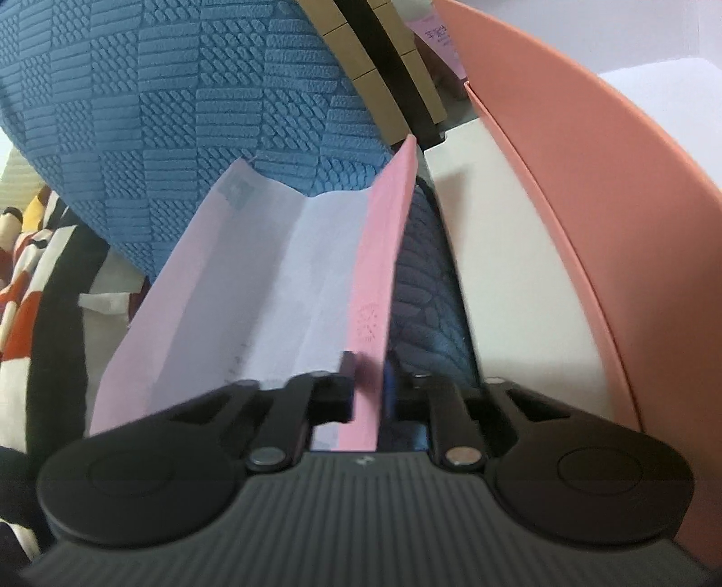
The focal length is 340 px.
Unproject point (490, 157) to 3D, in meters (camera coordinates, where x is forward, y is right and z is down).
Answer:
(0.235, 0.099, -0.098)

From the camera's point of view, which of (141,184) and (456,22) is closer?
(456,22)

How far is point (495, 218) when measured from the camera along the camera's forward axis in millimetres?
208

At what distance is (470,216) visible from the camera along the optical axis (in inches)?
8.61

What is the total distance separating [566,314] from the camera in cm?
15.5

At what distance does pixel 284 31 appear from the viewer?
7.57 inches

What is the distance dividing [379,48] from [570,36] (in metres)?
0.15

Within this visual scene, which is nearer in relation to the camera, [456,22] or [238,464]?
[238,464]

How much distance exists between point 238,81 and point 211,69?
0.03m

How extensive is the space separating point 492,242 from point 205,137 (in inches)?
10.16

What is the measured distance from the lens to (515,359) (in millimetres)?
158

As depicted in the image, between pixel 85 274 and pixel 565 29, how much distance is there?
57.5 cm

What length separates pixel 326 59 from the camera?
0.701ft

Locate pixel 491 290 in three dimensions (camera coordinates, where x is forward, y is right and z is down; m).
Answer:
(0.186, 0.074, 0.004)

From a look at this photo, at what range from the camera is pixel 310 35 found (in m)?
0.20

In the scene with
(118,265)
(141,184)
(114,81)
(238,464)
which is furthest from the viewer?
(118,265)

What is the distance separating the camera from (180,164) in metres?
0.28

